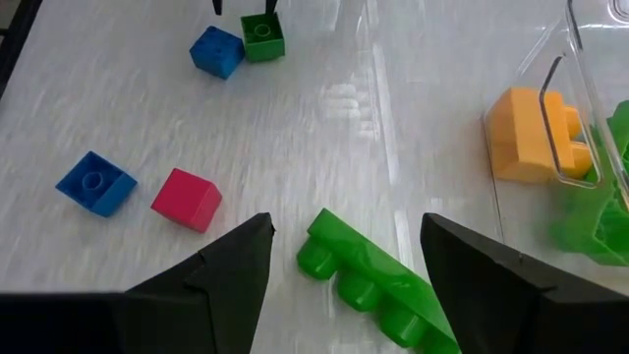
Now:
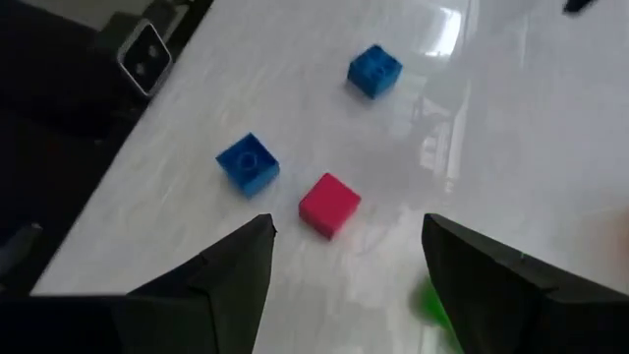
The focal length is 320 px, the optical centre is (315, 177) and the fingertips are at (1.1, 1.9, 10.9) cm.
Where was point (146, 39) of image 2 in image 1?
out of view
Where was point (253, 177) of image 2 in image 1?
[101, 194]
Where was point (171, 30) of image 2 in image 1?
out of view
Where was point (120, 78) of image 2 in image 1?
out of view
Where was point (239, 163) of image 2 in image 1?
[84, 185]
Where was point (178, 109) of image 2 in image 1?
[13, 149]
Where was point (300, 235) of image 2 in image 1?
[173, 236]
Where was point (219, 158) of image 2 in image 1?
[59, 186]
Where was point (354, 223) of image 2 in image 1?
[224, 209]
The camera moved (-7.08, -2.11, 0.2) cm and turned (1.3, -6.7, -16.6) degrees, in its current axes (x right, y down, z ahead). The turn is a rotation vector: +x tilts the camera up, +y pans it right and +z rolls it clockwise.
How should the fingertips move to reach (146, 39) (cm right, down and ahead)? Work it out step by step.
Same point in image 1: out of view, so can't triangulate
Depth by eye ~ 23.3 cm
Right of the camera ~ -12.4 cm
Down from the camera ~ -10.2 cm
From the fingertips = (right, down, depth) - fingertips = (-12.4, -10.2, 23.3) - (1.1, 1.9, 10.9) = (-13.5, -12.1, 12.4) cm
Between the fingers? no
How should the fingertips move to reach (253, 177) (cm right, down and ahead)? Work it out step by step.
Same point in image 1: (101, 194)
Lens distortion: small
Corrected for the turn = (101, 194) rotated by (-1.3, 6.7, 16.6) degrees = (154, 147)
Disparity in x = 154 - 253 = -99 px
Pixels from centre = 154 - 315 = -161 px
Depth = (focal length * move right - pixels from centre * move ahead) / disparity = (320 * (-7.08) - (-161) * 0.2) / (-99) = (-2265.6 - (-32.2)) / (-99) = -2233.4 / (-99) = 22.6 cm
Right of the camera = (x - centre x) * depth / focal length = (253 - 315) * 22.6 / 320 = -4.4 cm
Down from the camera = (y - centre y) * depth / focal length = (177 - 177) * 22.6 / 320 = 0.0 cm
From the fingertips = (right, down, depth) - fingertips = (-4.4, 0.0, 22.6) - (1.1, 1.9, 10.9) = (-5.5, -1.9, 11.7) cm
Between the fingers? no
